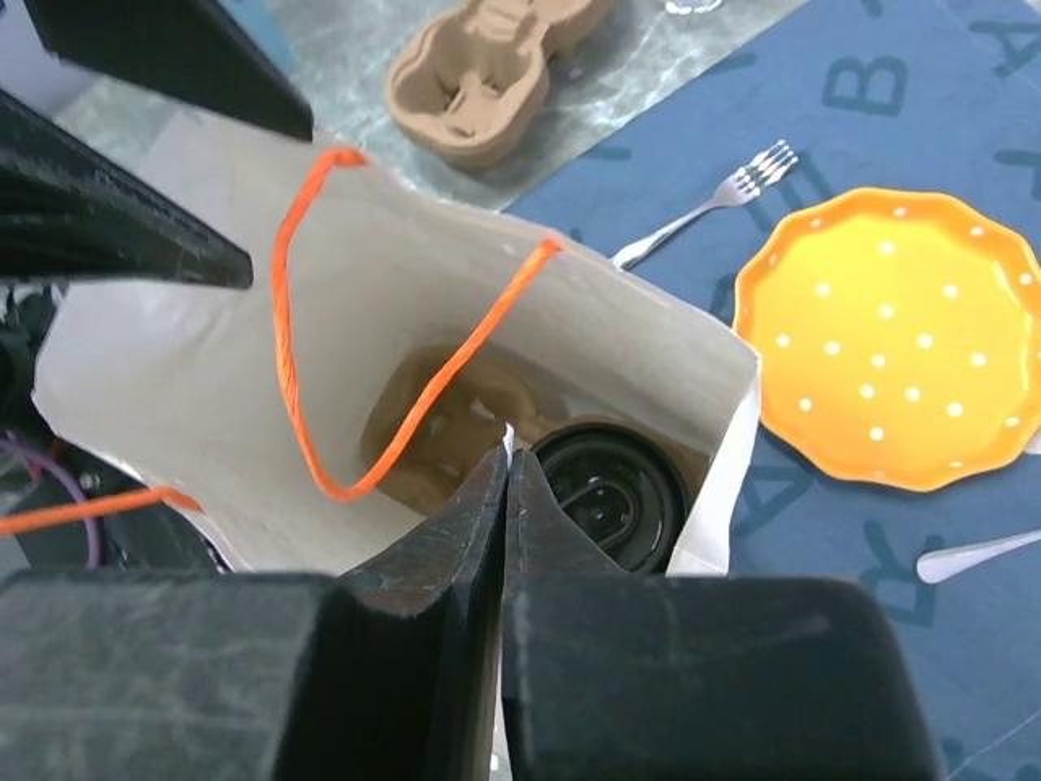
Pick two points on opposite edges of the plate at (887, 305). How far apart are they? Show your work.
Real span ≈ 19.2 cm
Edges: (887, 191), (887, 484)
Apparent span = 484 - 191 = 293 px
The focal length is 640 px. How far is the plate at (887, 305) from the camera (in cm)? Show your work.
Distance from the camera = focal length · real span / apparent span = 640 · 19.2 / 293 = 41.9 cm
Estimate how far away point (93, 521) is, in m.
0.477
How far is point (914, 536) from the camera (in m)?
0.387
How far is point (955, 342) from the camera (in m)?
0.401
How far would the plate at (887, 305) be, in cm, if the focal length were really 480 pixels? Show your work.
Distance from the camera = focal length · real span / apparent span = 480 · 19.2 / 293 = 31.5 cm
